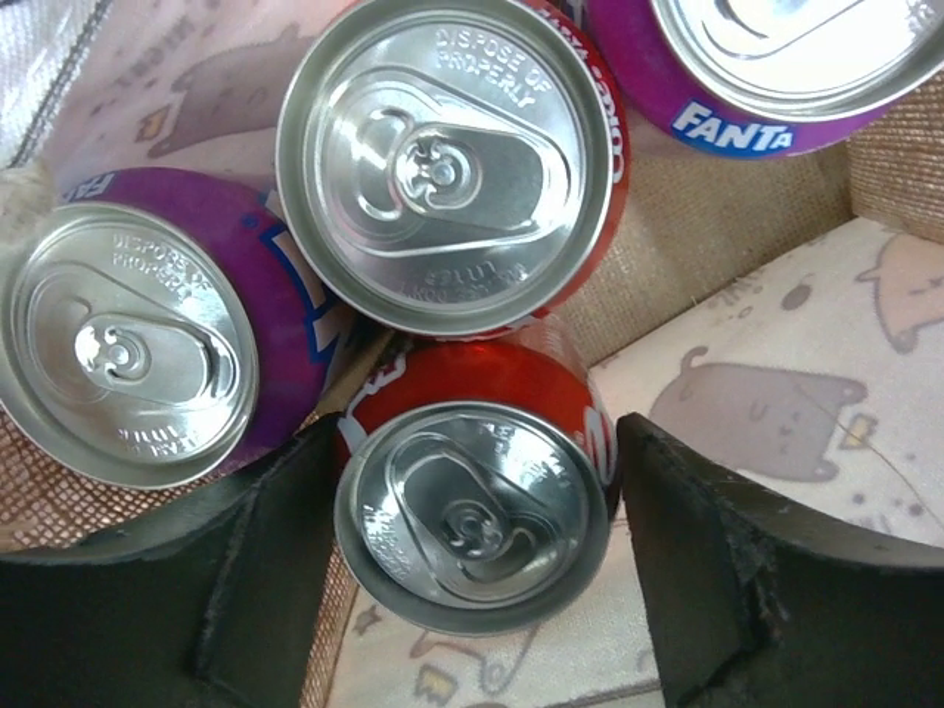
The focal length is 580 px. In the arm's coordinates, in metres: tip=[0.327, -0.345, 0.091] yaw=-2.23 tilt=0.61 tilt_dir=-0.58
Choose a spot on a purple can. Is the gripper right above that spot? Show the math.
Purple can: pixel (748, 80)
Going straight down, the gripper lands at: (483, 429)
Error right in the picture ~ 0.044 m
Error up in the picture ~ 0.075 m
Picture right, in the arm's axes = (cos(yaw), sin(yaw)) = (cos(-2.23), sin(-2.23)) = (-0.612, -0.790)
Picture up, in the arm's axes = (-sin(yaw), cos(yaw)) = (0.790, -0.612)
Move = error right * picture right + error up * picture up = 0.044 * (-0.612, -0.790) + 0.075 * (0.790, -0.612) = (0.032, -0.081) m
Target = tip + move = (0.327, -0.345) + (0.032, -0.081) = (0.359, -0.426) m
Distance to move = sqrt(0.032**2 + (-0.081)**2) = 0.087 m
Lined up (within 0.02 m)? 0.087 >= 0.02, so no
